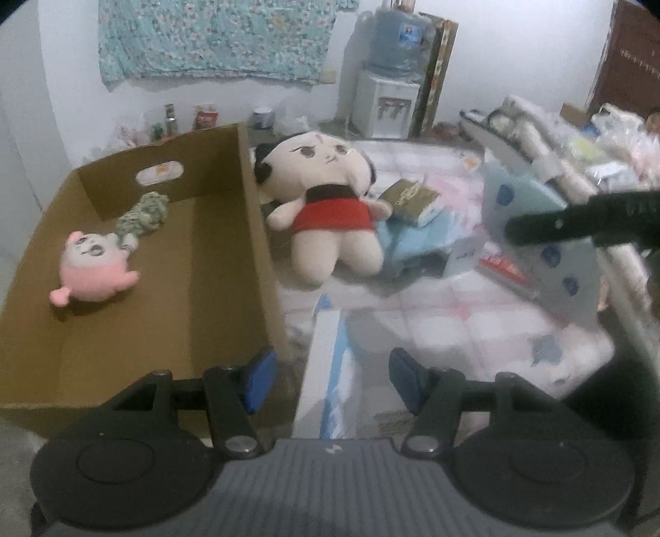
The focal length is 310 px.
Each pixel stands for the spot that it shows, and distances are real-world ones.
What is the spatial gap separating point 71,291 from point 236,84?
5.137 feet

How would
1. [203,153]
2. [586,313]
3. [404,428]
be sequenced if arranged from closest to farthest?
[586,313], [404,428], [203,153]

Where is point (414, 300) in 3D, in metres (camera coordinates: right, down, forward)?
(0.097, 0.020, 0.361)

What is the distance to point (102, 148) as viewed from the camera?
1030 millimetres

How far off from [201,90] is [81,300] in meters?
1.546

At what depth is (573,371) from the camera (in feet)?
0.974

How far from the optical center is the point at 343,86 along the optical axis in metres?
1.539

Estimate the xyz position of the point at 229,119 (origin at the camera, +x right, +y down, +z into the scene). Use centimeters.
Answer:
(-59.3, -93.7, 152.3)

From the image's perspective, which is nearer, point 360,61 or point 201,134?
point 201,134

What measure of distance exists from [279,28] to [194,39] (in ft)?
1.442

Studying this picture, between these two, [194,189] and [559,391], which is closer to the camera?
[559,391]

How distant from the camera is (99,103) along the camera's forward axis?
102.9 centimetres

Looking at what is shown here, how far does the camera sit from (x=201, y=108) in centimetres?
141.2

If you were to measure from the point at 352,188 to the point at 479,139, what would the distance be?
0.470 meters

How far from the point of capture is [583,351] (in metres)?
0.315

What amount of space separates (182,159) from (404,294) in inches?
14.80

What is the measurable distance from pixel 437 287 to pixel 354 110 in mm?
1620

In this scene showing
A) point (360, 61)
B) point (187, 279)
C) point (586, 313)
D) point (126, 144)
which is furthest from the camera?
point (360, 61)

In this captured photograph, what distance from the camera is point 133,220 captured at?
384mm

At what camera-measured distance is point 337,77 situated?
148.9 centimetres

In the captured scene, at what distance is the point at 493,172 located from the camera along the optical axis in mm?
172

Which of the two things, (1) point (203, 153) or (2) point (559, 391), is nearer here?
(2) point (559, 391)

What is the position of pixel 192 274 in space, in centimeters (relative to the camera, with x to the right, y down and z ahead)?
(-17.5, -1.2, 35.8)
